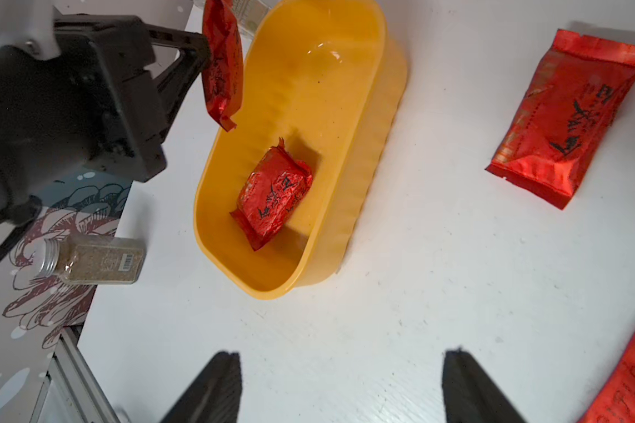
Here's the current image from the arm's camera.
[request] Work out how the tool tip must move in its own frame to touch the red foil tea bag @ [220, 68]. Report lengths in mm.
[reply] left by 83 millimeters, up by 23 millimeters, forward by 195 millimeters
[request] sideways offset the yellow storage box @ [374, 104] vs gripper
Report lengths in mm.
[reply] right by 27 millimeters
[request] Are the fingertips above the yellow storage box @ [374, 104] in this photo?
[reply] no
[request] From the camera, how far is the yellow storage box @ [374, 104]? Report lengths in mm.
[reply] 293 millimeters
